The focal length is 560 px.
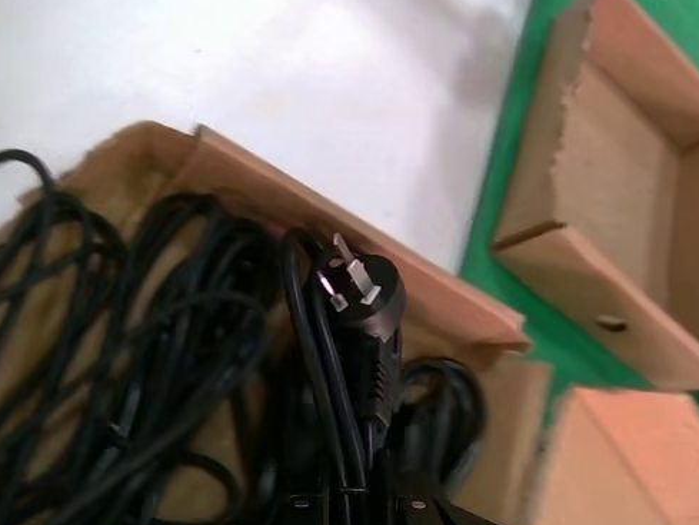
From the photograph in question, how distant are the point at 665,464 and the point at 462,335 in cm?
14.0

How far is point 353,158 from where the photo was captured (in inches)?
12.85

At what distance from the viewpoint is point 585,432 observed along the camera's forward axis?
292 millimetres

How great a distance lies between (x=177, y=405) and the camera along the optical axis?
0.207 m

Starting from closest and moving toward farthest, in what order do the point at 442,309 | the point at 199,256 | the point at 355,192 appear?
the point at 199,256 < the point at 442,309 < the point at 355,192

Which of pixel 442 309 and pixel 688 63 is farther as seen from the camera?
pixel 688 63

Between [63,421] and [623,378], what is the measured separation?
1.097 feet

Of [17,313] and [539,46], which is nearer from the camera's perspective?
[17,313]

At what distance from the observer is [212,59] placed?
29.7 cm

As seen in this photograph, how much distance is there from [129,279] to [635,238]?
372 millimetres

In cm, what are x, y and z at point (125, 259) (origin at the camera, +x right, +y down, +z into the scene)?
(-9.2, -0.1, 22.8)

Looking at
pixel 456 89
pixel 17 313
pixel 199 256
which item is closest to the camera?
pixel 17 313

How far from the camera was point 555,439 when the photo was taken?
274 millimetres

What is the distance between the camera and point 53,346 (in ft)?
0.686

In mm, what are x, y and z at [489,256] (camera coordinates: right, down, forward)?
(83, -3, 336)

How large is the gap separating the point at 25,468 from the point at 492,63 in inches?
15.45

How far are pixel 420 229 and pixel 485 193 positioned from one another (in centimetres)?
5.8

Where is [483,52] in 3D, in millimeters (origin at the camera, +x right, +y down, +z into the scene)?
(101, -159, 426)

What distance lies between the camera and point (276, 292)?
0.810 ft

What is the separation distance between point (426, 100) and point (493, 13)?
0.136 meters

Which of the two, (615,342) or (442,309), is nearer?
(442,309)

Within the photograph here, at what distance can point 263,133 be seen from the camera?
30.0cm

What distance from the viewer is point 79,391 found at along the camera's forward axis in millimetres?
206
